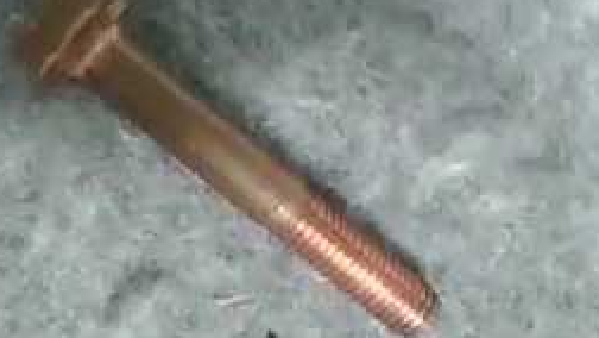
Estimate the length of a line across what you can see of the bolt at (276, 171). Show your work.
Physical size ≈ 7.6 cm
Edge pixels: (36, 0), (429, 280)
Size in pixels = √((429 − 36)² + (280 − 0)²) = 483 px
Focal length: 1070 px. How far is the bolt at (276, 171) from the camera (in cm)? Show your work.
Depth = focal length × physical size / size in pixels = 1070 × 7.6 / 483 = 16.8 cm
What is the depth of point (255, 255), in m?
0.17
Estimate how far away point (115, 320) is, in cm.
17.0
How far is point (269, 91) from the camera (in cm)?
17.3
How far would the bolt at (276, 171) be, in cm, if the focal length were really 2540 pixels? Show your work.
Depth = focal length × physical size / size in pixels = 2540 × 7.6 / 483 = 40.0 cm
